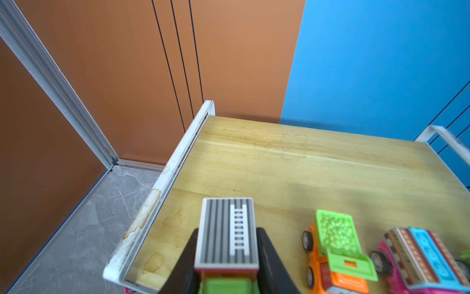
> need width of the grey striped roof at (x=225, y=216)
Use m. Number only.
0.025
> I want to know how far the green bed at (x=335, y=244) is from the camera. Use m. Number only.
0.107
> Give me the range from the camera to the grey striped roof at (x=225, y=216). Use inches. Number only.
3.1
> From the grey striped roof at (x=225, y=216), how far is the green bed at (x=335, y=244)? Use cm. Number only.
8.2
